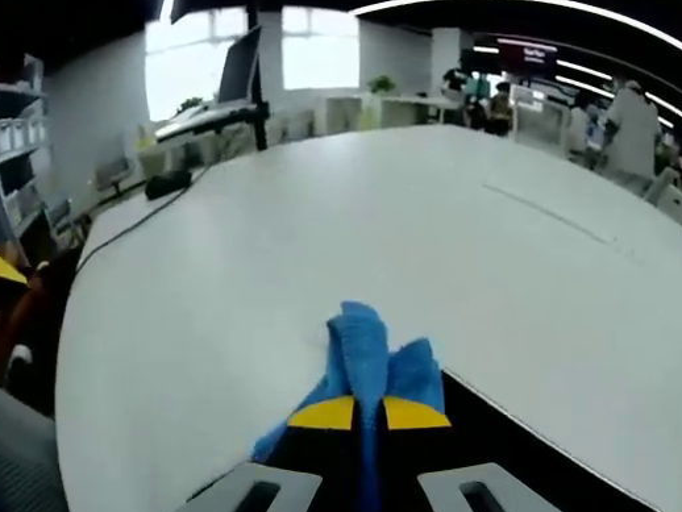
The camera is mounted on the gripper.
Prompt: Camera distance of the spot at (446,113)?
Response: 365.3 cm.

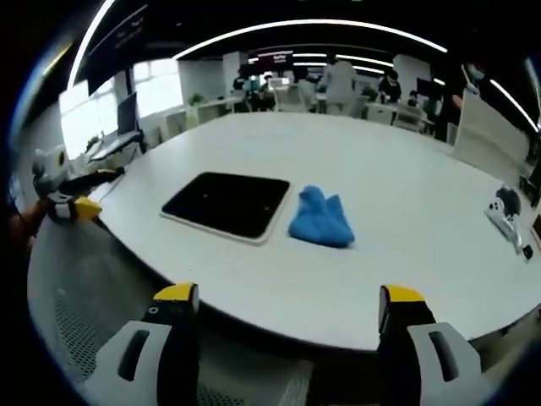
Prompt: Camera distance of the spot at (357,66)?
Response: 386.9 cm.

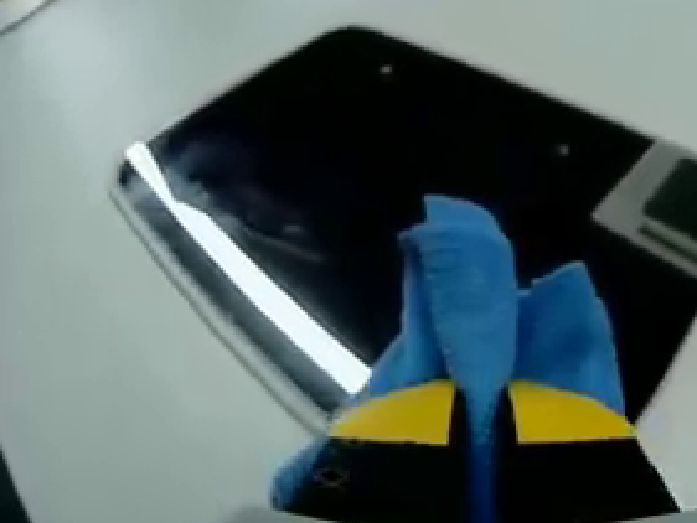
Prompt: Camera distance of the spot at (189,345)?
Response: 16.6 cm.

